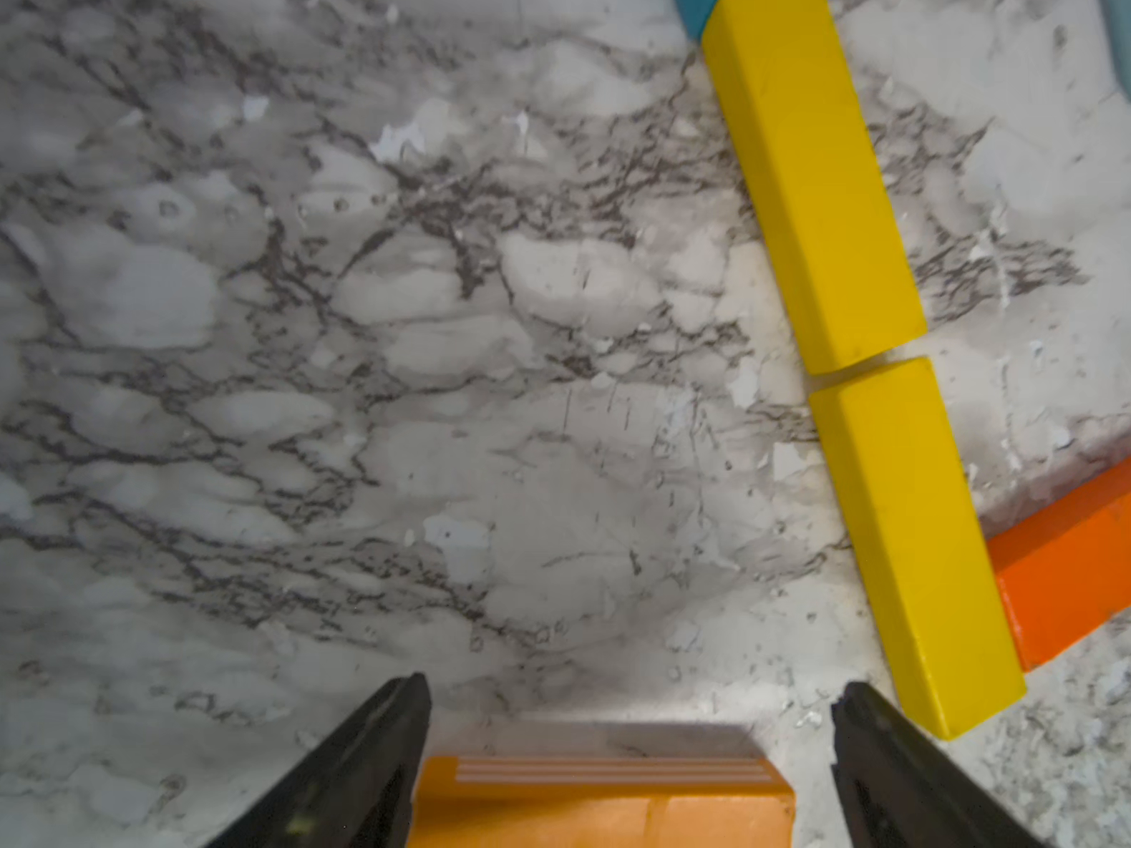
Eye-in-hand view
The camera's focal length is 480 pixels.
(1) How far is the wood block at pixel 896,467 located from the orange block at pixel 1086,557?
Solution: 0.068 m
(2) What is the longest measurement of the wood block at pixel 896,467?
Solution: I'd put the wood block at pixel 896,467 at 0.090 m.
